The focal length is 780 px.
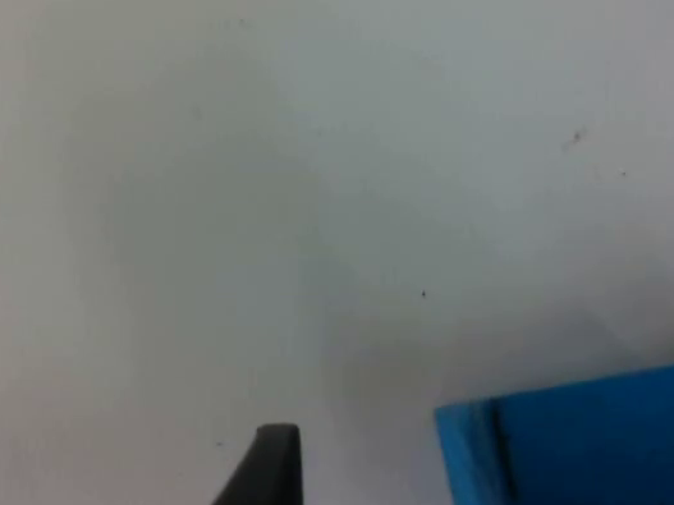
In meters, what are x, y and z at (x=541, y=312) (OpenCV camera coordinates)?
(0.045, 0.013, 0.174)

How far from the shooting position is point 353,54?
187mm

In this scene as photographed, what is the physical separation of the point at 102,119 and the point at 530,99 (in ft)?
0.326

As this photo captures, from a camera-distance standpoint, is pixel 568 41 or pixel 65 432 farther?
pixel 568 41

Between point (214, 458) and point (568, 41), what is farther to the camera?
point (568, 41)

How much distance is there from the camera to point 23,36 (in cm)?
18.3

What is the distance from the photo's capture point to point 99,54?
0.183 metres

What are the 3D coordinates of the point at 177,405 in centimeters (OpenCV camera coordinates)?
(-3.4, 3.2, 16.5)

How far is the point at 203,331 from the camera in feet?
0.556

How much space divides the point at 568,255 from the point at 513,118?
35 millimetres

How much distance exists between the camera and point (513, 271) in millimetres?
176

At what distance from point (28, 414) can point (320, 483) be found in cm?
6.2

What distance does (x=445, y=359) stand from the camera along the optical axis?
17.1cm

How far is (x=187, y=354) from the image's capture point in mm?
168

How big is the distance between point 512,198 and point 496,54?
3.6 cm

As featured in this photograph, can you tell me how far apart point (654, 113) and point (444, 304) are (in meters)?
0.069

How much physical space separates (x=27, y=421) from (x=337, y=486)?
6.6 centimetres

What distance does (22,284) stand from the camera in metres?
0.170

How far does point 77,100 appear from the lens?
0.180 m

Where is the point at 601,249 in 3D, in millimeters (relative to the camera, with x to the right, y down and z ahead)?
(60, -1, 178)
